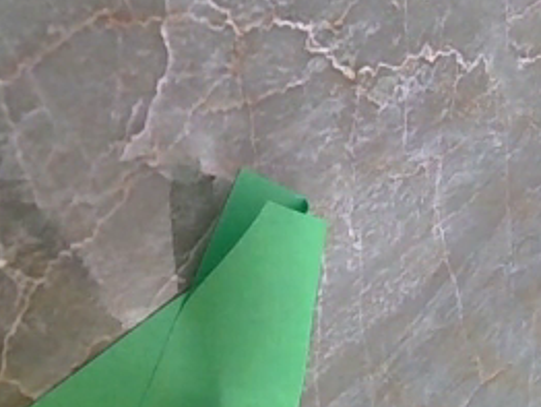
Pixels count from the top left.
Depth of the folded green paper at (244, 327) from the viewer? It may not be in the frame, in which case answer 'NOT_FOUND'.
0.092 m
